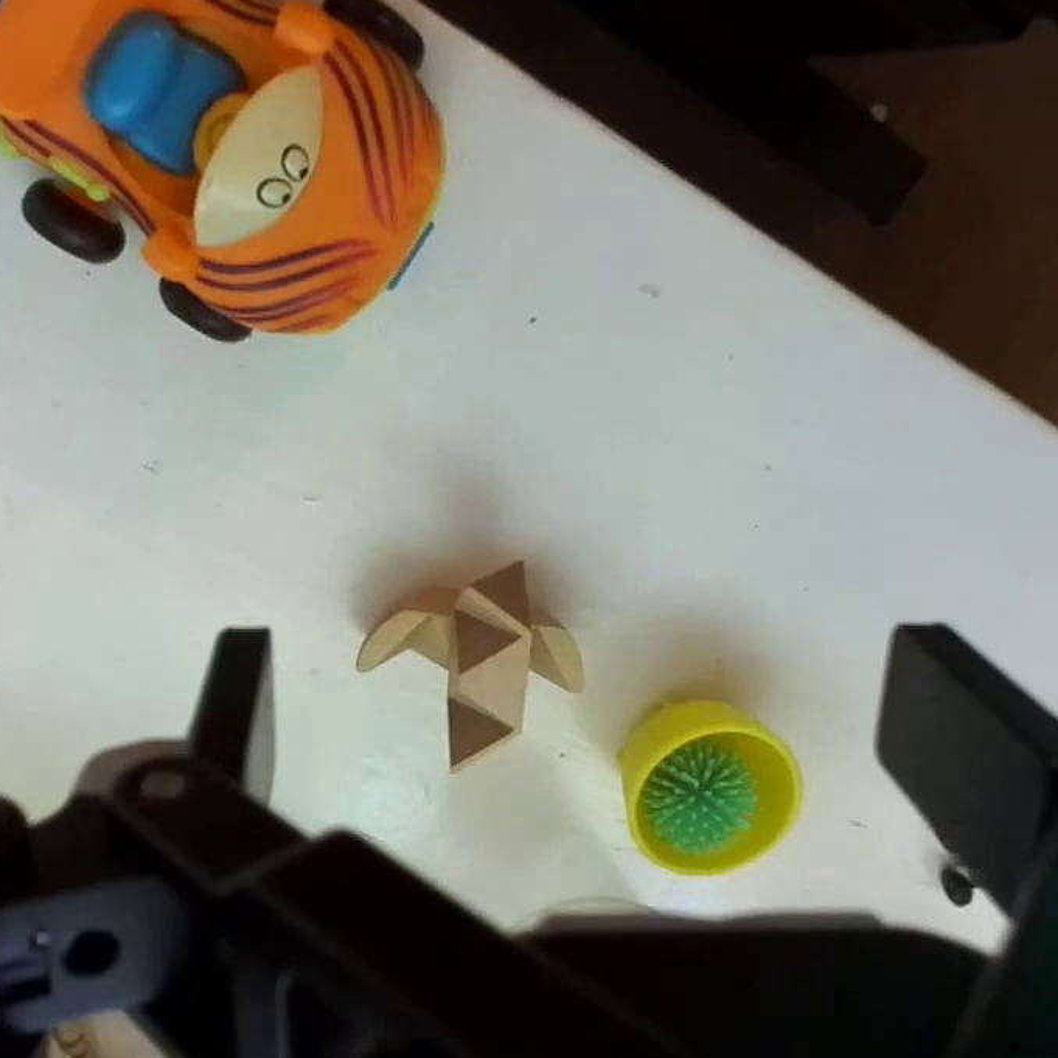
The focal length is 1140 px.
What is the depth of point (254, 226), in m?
0.269
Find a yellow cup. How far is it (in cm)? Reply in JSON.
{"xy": [776, 790], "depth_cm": 36.5}
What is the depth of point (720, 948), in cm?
9.4
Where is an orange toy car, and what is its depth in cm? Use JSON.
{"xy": [240, 149], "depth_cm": 25.9}
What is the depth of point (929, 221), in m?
1.135
